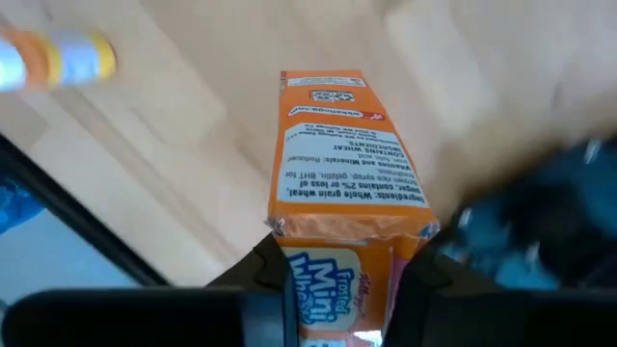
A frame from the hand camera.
Can you see whether pixel x=37, y=50 or pixel x=357, y=65 is farther from the camera? -> pixel x=357, y=65
From where this photo was taken, how far away is pixel x=248, y=63 in centimeters? -> 25.3 cm
What's the distance from my viewpoint to pixel x=582, y=62 in centimeters? -> 23.8 cm
